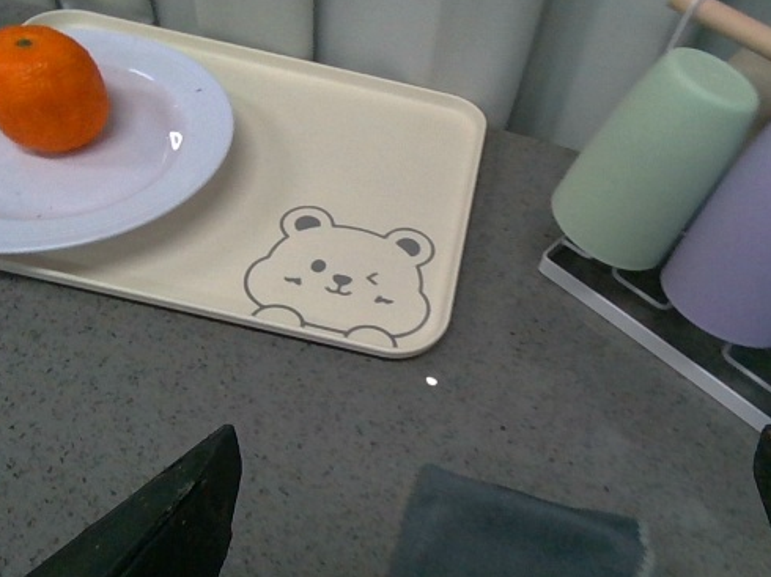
1. Which way should I jog the tool to line it up with the plate located at column 2, row 198, left or right?
left
2. how far do the fingers have to go forward to get to the orange located at column 41, row 88
Use cm.
31.8 centimeters
3. Looking at the gripper, is the orange located at column 41, row 88 off to its left or its right?
left
4. What advance is still needed to bring the fingertips level with the plate located at column 2, row 198 (cm)?
29.7 centimeters
